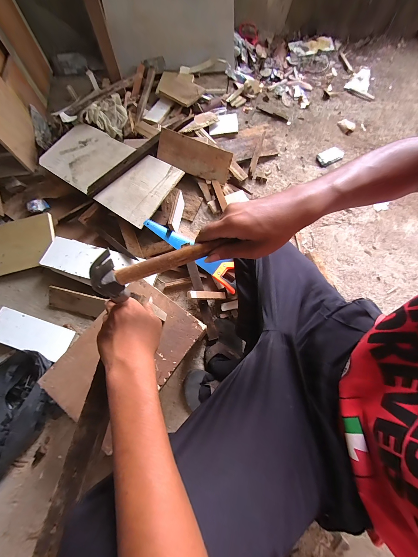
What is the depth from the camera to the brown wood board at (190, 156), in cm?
83.9
